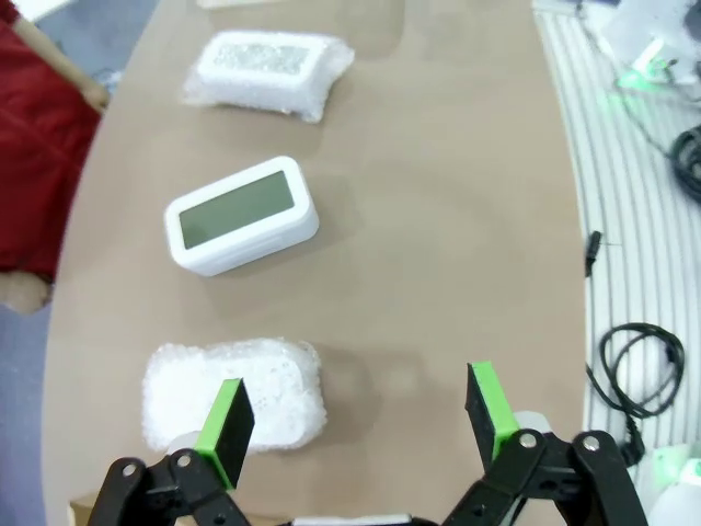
**Tell me the distance between the spot at 570,264 and the spot at 697,230. In cm, please.**
Straight line: 36.6 centimetres.

**In this image, is the spot at 657,362 over 90 centimetres away from the camera? Write 1 for yes and 0 for no.**
0

**30 centimetres — is the spot at 501,254 closer than that to the camera? Write 1 for yes and 0 for no.**
0

**How far is the spot at 370,300 away from the spot at 657,362 (cm)?**
About 42.7 centimetres, straight-line.

